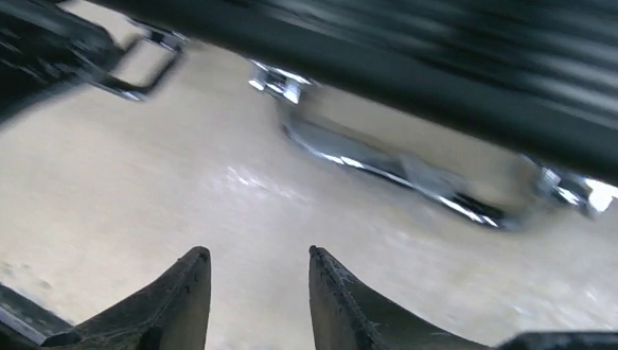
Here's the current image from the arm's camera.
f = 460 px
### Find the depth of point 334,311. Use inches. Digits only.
3.7

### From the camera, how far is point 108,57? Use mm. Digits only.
132

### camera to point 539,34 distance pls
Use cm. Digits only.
11.6

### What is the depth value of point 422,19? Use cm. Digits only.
12.4

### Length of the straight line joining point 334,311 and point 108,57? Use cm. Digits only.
9.8

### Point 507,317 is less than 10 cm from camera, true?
Nope.

